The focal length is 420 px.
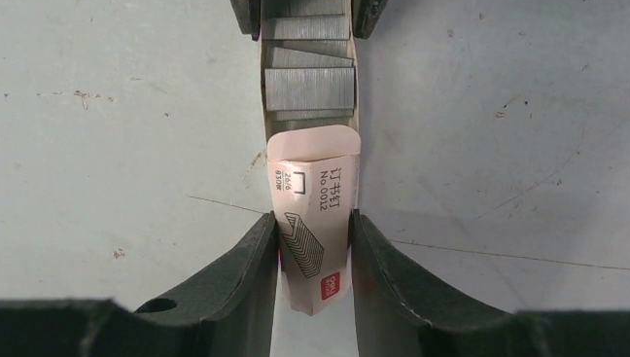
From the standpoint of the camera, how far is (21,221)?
5.87 inches

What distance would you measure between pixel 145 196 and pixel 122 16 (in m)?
0.06

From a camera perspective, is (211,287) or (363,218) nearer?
(211,287)

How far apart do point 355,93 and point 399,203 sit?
0.159 ft

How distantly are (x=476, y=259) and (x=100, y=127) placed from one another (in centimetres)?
14.6

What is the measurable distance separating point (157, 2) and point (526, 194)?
14.3 centimetres

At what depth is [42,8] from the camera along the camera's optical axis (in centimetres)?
12.5

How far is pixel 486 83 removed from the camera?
0.14 meters

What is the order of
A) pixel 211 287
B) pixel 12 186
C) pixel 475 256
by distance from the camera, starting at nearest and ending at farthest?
pixel 211 287, pixel 12 186, pixel 475 256

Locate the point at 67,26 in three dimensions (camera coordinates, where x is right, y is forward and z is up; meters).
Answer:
(-0.076, 0.127, 0.046)

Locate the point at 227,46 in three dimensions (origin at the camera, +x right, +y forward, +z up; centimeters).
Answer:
(-2.7, 13.2, 4.2)

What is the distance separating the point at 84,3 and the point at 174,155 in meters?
0.05

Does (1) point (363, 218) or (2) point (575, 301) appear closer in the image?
(1) point (363, 218)

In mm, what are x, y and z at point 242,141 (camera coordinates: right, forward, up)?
(-25, 143, 13)

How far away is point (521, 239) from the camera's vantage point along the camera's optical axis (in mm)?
163

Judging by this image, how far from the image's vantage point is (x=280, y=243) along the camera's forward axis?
140 millimetres

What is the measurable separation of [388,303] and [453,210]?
9.2 centimetres

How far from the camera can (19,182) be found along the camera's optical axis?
14.4cm

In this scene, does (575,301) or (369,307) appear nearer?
(369,307)

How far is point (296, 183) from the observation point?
13.0cm

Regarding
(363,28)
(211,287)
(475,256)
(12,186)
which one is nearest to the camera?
(211,287)

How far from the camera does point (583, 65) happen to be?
0.14 m

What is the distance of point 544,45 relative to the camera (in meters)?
0.14
